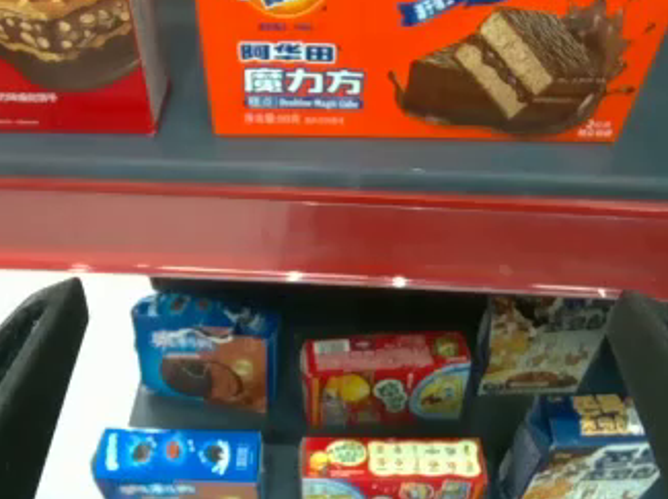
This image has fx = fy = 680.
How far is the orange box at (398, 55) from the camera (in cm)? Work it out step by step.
Real size ≈ 17.2 cm
Edge pixels: (204, 55), (654, 55)
Apparent size = 654 − 204 = 450 px
Depth = focal length × real size ÷ apparent size = 680 × 17.2 ÷ 450 = 26.0 cm
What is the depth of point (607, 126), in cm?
28.4
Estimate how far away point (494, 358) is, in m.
0.641
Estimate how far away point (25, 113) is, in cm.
29.3
